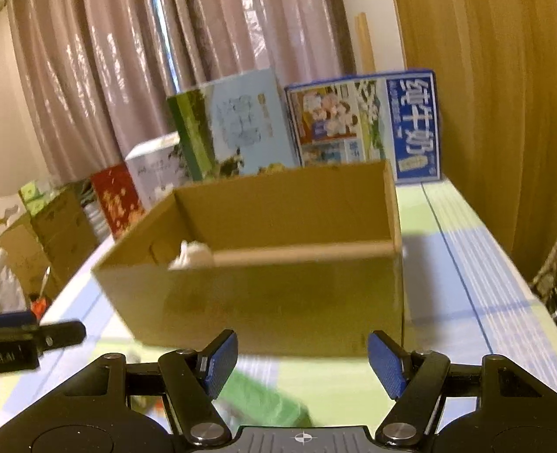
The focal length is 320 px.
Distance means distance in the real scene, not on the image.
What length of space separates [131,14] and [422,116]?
1.476 m

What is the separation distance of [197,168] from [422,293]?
467 millimetres

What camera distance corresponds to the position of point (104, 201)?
674mm

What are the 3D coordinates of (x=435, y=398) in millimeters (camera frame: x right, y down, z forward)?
(36, 39, 62)

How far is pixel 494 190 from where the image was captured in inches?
27.44

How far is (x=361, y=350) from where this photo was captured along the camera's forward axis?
0.297m

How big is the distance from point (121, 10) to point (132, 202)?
1287 millimetres

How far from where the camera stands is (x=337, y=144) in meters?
0.613

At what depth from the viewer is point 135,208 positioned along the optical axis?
0.696 m

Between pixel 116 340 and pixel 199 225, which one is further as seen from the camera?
pixel 199 225

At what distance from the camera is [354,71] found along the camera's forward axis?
134.2 cm

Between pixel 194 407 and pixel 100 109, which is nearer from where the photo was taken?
pixel 194 407

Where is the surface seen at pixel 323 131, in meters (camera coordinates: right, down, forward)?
(0.083, -0.183, 0.606)

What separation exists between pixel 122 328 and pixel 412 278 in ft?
1.383

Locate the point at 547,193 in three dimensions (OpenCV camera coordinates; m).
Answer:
(0.734, -0.114, 0.679)

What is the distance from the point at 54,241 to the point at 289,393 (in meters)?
1.252

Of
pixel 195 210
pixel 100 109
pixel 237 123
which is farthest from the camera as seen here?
pixel 100 109

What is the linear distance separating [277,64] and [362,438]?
1.511 m

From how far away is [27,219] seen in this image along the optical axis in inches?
38.87

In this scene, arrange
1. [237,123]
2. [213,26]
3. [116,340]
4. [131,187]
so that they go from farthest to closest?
[213,26], [131,187], [237,123], [116,340]

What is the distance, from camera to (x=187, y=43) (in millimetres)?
1309

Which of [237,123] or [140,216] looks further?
[140,216]

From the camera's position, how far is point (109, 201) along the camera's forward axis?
26.62 inches
